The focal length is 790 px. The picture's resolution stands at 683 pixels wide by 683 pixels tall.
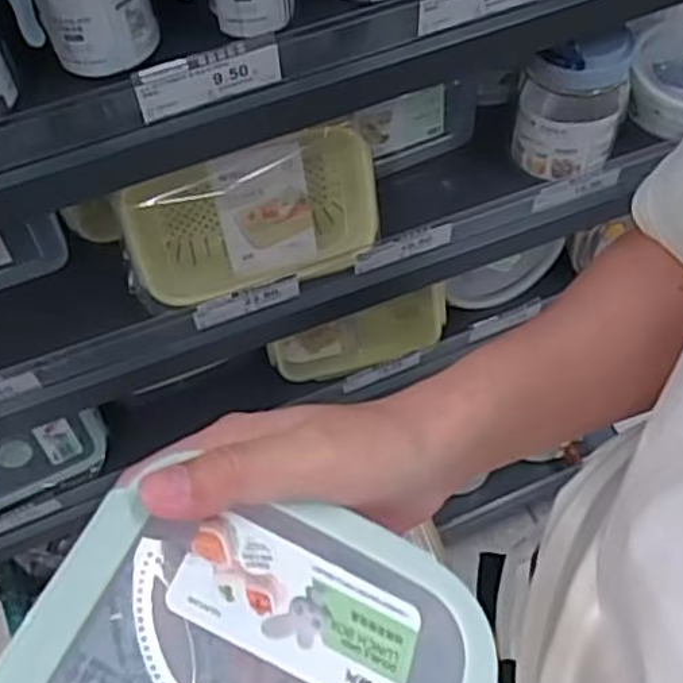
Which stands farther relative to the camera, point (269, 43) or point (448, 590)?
point (269, 43)

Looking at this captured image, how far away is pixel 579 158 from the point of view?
2.550ft

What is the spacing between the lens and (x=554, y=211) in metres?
0.792

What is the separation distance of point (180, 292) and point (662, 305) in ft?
1.472

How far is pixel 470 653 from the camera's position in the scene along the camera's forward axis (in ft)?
0.964

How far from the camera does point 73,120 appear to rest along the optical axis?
0.510 metres

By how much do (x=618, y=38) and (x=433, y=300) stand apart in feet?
1.280

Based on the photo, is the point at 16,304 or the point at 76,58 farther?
the point at 16,304

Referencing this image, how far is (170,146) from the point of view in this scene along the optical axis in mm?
530

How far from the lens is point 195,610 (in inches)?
10.57

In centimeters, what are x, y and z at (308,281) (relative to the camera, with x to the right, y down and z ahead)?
(-3.2, -5.8, 74.7)

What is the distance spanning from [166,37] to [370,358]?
0.501 m

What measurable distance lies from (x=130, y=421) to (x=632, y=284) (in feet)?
2.192

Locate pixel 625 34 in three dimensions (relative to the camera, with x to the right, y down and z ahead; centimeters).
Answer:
(25.1, -27.2, 67.8)

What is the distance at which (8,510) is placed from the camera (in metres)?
0.907

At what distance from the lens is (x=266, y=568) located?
28.6 centimetres

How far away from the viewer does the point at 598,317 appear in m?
0.402

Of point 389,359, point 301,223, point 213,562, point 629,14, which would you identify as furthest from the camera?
point 389,359

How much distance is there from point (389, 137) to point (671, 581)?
1.826 feet

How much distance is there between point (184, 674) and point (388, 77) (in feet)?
1.407

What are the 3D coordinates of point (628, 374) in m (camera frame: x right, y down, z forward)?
(0.141, 0.015, 0.398)

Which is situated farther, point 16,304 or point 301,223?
point 16,304

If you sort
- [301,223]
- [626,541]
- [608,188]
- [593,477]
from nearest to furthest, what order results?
[626,541], [593,477], [301,223], [608,188]
